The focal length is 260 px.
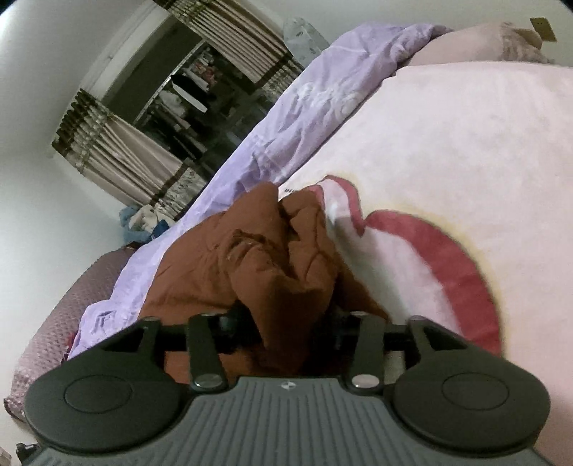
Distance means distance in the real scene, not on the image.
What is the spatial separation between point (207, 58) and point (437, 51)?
3105mm

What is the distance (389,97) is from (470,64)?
0.542 feet

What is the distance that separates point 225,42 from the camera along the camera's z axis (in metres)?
2.011

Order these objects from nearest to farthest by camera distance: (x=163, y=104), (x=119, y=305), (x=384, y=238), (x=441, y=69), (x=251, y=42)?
1. (x=384, y=238)
2. (x=441, y=69)
3. (x=119, y=305)
4. (x=251, y=42)
5. (x=163, y=104)

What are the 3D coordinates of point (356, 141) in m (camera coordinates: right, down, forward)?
(0.106, -0.149, 0.380)

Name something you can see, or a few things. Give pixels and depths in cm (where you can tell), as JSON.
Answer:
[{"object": "brown garment", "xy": [279, 258]}, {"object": "open wardrobe", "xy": [172, 118], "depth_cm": 283.2}]

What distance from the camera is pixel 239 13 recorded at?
1.887m

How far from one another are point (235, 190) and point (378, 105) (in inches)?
14.07

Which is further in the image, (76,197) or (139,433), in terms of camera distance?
(76,197)

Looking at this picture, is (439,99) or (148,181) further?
(148,181)

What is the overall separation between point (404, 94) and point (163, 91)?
128.97 inches

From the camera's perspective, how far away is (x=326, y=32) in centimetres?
172.2

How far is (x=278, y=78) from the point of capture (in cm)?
220.9

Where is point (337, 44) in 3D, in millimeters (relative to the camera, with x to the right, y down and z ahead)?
(161, -628, 679)

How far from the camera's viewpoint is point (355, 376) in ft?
0.188

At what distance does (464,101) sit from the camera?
0.212 meters

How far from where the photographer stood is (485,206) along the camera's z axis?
0.141 metres

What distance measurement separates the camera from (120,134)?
223.5 cm
